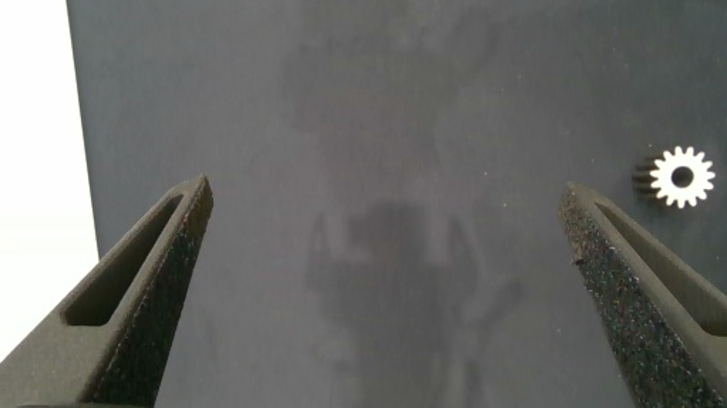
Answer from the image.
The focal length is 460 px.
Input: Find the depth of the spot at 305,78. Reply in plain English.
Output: It's 363 mm away.
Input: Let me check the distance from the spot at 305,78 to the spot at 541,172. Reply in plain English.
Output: They're about 196 mm apart.
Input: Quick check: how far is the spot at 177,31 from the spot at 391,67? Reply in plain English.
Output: I get 175 mm.
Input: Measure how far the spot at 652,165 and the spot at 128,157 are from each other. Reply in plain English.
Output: Estimated: 399 mm.
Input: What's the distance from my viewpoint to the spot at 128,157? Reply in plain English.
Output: Somewhere near 371 mm.
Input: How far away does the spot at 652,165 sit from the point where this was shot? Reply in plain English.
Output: 331 mm, roughly.
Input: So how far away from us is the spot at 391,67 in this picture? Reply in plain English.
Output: Maybe 359 mm.
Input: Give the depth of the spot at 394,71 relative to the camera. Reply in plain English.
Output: Its depth is about 359 mm.
